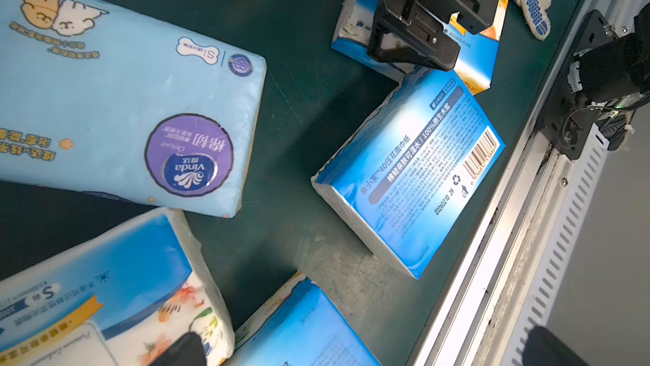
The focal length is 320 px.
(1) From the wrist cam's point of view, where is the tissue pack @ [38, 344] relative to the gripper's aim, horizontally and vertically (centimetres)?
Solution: left by 14.4 cm, then down by 4.9 cm
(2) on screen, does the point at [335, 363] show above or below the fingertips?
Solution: below
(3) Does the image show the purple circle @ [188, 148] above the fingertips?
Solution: yes
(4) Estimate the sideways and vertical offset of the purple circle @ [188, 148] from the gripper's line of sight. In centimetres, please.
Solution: left by 10.0 cm, then up by 0.3 cm
